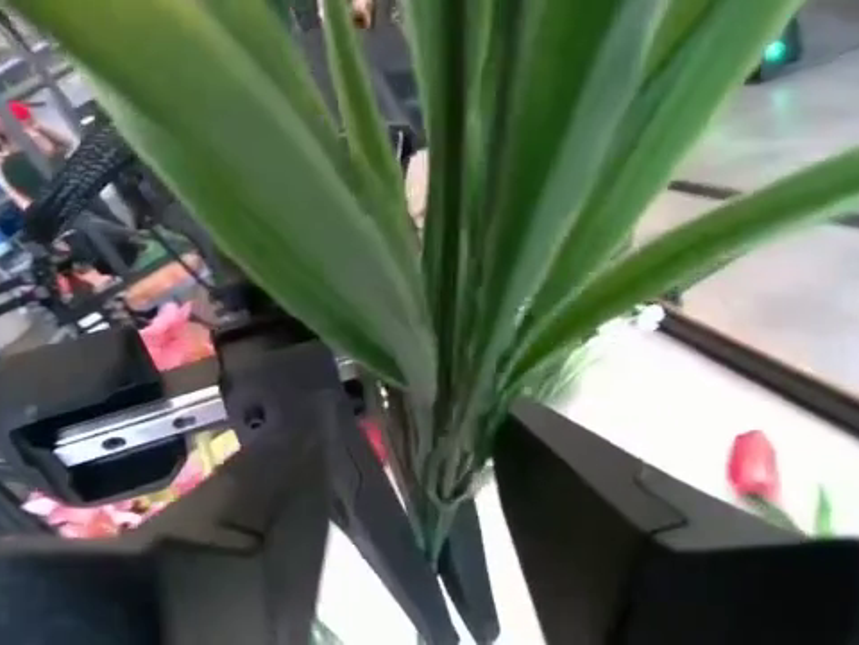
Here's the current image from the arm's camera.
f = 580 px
The distance between the lens and the red-budded flower seen at (x=752, y=464) is 42 centimetres.
The estimate for the length of the red-budded flower seen at (x=752, y=464) is 5 centimetres.
